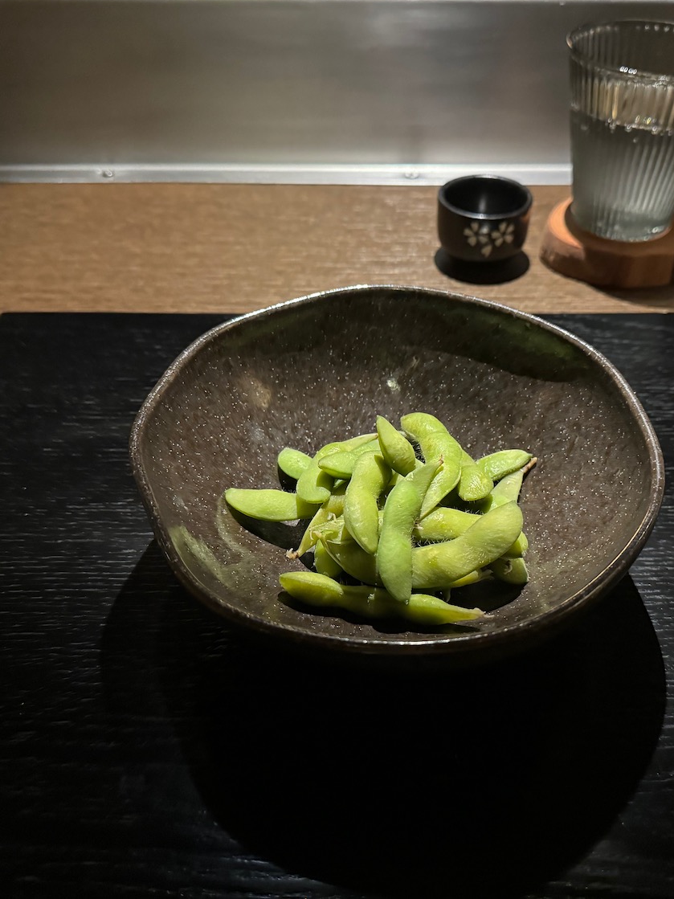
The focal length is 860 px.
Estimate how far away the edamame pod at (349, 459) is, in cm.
28.6
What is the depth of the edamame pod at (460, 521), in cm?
27.0
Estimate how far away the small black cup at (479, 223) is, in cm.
48.0
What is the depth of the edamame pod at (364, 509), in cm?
26.2
